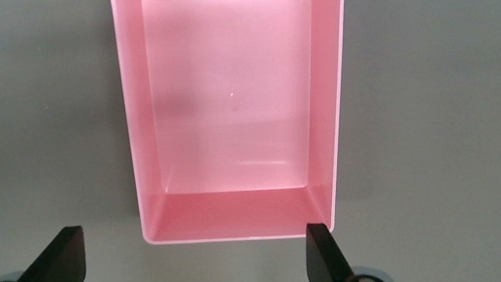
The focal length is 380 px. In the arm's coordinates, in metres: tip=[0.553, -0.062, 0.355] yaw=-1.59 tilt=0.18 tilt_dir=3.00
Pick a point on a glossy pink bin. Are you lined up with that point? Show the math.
Glossy pink bin: pixel (230, 58)
Where the gripper would land: (215, 62)
Gap right in the picture ≈ 0.021 m
Gap up in the picture ≈ 0.004 m
Picture right, in the arm's axes = (cos(yaw), sin(yaw)) = (cos(-1.59), sin(-1.59)) = (-0.019, -1.000)
Picture up, in the arm's axes = (-sin(yaw), cos(yaw)) = (1.000, -0.019)
Move = gap right · picture right + gap up · picture up = 0.021 · (-0.019, -1.000) + 0.004 · (1.000, -0.019) = (0.004, -0.021) m
New position = tip + move = (0.553, -0.062) + (0.004, -0.021) = (0.557, -0.083) m
Length of the move = √(0.004² + (-0.021)²) = 0.021 m
Lined up (within 0.02 m)? 0.021 ≥ 0.02, so no
